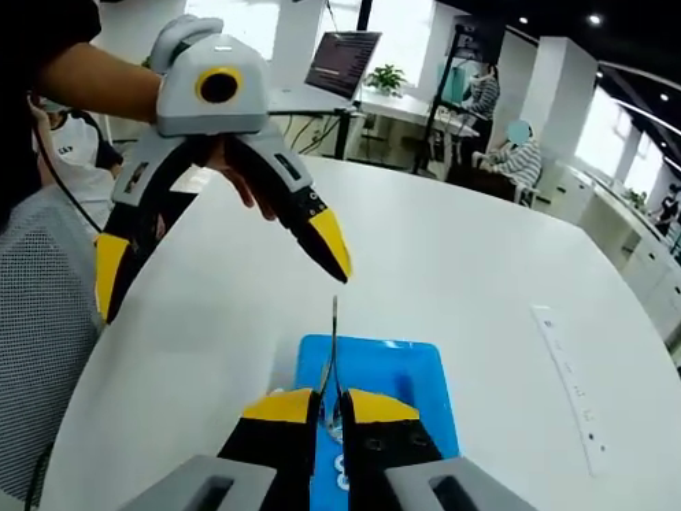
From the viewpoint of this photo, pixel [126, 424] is 16.5 cm away.
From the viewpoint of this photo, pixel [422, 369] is 24.2 cm away.
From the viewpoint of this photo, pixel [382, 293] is 36.1 cm away.
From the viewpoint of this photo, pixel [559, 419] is 23.4 cm away.
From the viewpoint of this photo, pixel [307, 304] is 32.3 cm away.
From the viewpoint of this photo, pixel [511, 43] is 283.2 cm away.
